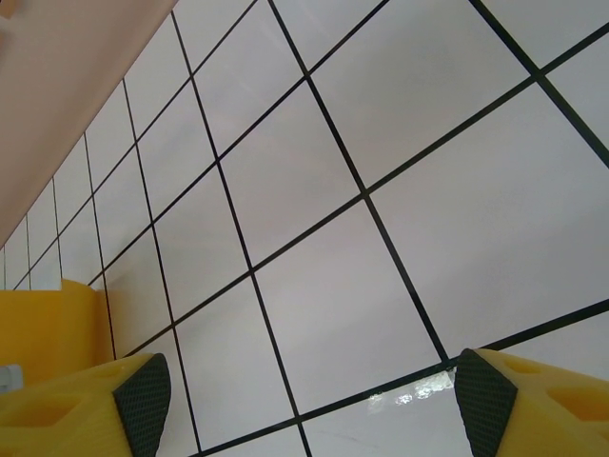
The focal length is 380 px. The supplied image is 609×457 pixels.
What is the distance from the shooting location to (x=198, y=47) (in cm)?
34.3

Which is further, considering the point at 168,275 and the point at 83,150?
the point at 83,150

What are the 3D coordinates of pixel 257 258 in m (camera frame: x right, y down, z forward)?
(-0.033, 0.018, 0.264)

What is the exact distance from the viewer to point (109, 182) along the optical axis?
415 mm

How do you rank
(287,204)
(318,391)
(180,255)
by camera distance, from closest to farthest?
1. (318,391)
2. (287,204)
3. (180,255)

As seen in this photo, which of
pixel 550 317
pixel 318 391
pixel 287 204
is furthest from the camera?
pixel 287 204

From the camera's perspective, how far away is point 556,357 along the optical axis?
0.154m

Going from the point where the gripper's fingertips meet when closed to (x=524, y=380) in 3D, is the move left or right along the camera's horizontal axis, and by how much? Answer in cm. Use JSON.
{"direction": "right", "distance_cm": 4.0}

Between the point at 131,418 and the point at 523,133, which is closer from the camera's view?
the point at 131,418

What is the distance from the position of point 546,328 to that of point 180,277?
10.22 inches

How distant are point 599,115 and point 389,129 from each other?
9.5 centimetres

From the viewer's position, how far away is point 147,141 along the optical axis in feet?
1.234

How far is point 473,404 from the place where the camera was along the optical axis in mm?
84

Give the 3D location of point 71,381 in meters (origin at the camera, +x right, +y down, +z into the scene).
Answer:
(-0.046, 0.030, 0.074)

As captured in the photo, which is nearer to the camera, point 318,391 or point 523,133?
point 523,133

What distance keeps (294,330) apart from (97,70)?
1.346ft

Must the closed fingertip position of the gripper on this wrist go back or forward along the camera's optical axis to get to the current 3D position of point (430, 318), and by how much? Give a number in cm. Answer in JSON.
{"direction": "forward", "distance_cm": 9.4}

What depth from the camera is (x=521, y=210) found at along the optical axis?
0.169 m

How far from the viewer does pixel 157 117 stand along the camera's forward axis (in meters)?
0.374

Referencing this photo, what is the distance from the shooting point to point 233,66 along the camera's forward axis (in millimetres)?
308

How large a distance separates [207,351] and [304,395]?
9.3cm

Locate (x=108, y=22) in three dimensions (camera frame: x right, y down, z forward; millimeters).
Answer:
(-214, -230, 408)

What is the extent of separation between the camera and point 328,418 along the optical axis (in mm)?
214

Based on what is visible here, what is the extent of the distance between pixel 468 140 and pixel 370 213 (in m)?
0.063

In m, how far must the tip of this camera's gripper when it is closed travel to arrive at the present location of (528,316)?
0.118

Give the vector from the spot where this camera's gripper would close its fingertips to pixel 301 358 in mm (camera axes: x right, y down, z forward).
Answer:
(-4, 43, 138)

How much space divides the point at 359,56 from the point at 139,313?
11.25 inches
